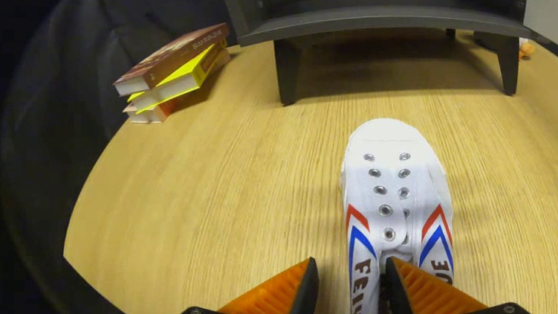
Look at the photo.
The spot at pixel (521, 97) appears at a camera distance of 0.196 m.
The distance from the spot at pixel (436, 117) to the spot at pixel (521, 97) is 0.156 m.
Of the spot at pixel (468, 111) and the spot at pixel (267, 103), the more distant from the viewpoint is the spot at pixel (267, 103).
